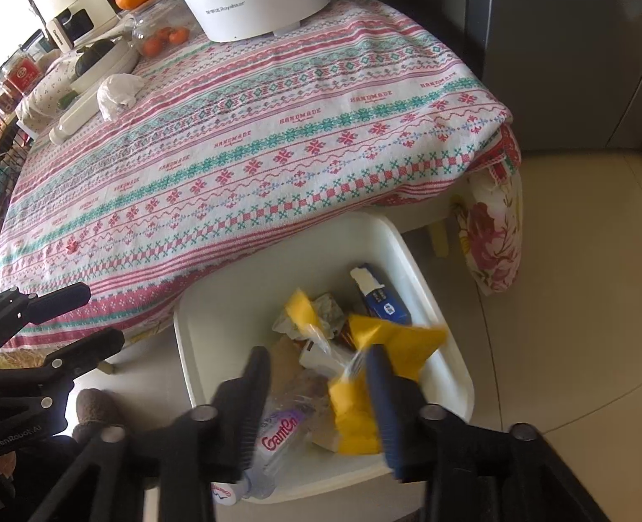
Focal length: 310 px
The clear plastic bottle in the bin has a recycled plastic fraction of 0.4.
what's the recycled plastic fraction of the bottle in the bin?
The bottle's recycled plastic fraction is 0.4.
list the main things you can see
A patterned tablecloth on a table, a white bin with a plastic bottle, a yellow wrapper and a small blue pack in it, some containers on the table, and black gripper parts.
Who's farther from the camera here, the crumpled white tissue seen at column 117, row 93 or the surface at column 316, row 120? Answer in a sentence.
The farther one is the crumpled white tissue seen at column 117, row 93.
Length of the straight line joining the surface at column 538, row 405 and the surface at column 316, row 120 in centimetres? Tell me briefly.
Around 54.2 centimeters.
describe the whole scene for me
A table with a striped, festive-looking cloth stands over a tiled floor, with containers and a white appliance on top. Below its edge is an open white bin holding packaging and an empty-looking plastic bottle. Black gripper parts reach in from the bottom and left of the frame.
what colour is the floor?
Beige
So how far is the crumpled white tissue seen at column 117, row 93 from the white trash bin seen at column 217, row 336 in centimetres? Tell me briefly.
approx 41.5 centimeters
